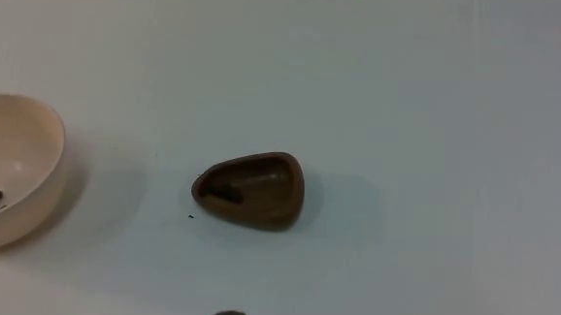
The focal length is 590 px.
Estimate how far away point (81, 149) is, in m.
0.561
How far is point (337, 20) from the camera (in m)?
0.684
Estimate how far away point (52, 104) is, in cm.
60.8
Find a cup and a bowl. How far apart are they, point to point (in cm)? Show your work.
Cup: pixel (251, 191), depth ≈ 50.1 cm
Bowl: pixel (27, 149), depth ≈ 53.9 cm
Difference across the image ≈ 20.7 cm
Depth difference = 53.9 − 50.1 = 3.8 cm
Straight-line distance = √(difference across the image² + depth difference²) = √(20.7² + 3.8²) = 21.0 cm
